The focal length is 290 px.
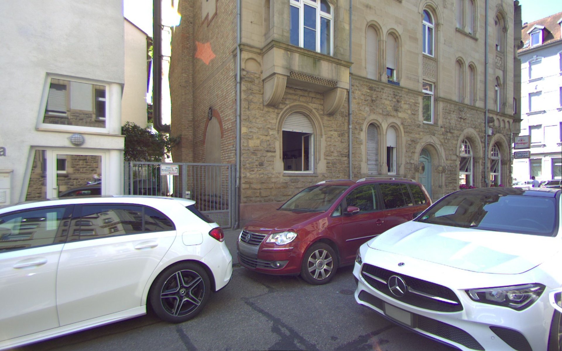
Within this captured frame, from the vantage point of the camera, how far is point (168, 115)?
15289 mm

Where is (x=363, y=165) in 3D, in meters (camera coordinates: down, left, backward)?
(-0.45, -3.19, -11.48)

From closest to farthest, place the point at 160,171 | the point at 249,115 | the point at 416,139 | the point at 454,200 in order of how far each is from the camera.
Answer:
the point at 454,200, the point at 160,171, the point at 249,115, the point at 416,139

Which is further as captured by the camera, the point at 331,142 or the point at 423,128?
the point at 423,128

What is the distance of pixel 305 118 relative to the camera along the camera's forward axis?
402 inches

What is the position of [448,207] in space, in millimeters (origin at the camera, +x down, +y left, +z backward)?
(463, -2677, -4670)

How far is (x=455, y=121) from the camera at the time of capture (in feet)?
49.9

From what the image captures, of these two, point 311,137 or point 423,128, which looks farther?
point 423,128

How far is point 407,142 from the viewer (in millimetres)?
13001

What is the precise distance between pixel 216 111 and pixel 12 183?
5.93 meters

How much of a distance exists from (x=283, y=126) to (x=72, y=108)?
6840 mm

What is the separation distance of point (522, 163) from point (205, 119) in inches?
1479

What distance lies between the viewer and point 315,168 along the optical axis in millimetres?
10267

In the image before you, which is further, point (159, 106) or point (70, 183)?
point (159, 106)

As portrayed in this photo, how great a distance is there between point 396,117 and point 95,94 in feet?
40.8

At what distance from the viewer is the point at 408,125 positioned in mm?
12962

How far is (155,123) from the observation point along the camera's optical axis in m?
14.9

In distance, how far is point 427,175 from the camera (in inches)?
573

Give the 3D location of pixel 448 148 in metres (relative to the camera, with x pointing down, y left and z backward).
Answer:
(-1.43, -8.47, -14.75)

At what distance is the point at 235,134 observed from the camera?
8677mm

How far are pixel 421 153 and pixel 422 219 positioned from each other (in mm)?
11803

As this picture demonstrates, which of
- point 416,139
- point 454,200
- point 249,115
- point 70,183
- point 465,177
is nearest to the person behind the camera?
point 454,200

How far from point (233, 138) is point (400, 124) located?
775cm
